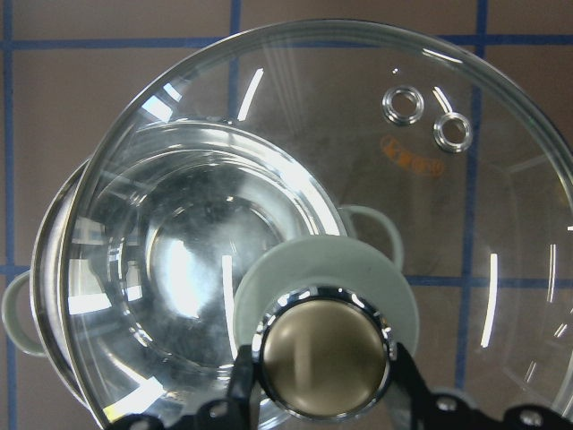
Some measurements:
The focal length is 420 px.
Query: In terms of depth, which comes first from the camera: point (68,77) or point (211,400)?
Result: Point (211,400), by the look of it.
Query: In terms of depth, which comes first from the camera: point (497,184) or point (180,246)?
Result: Point (180,246), by the look of it.
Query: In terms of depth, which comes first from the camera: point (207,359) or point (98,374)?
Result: Point (98,374), by the look of it.
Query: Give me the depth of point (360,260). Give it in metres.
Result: About 0.156 m from the camera.
